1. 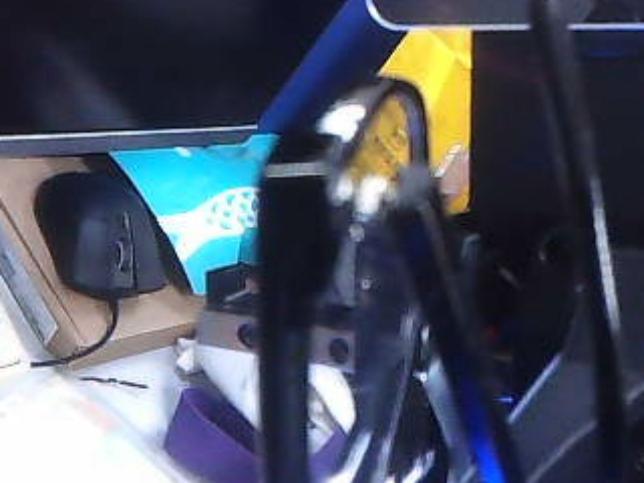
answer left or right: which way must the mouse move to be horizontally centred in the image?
right
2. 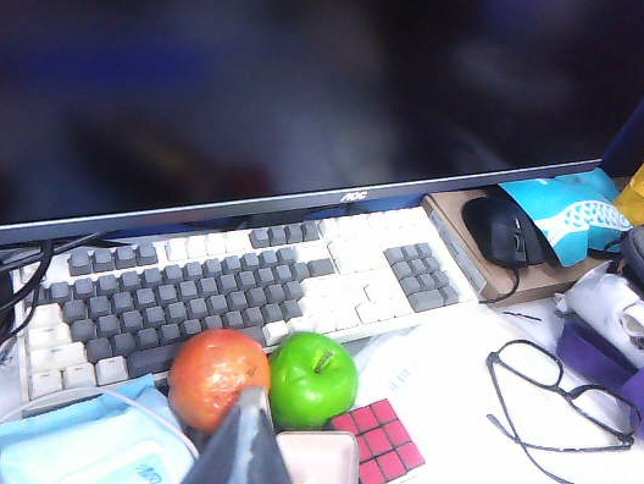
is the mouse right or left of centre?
right
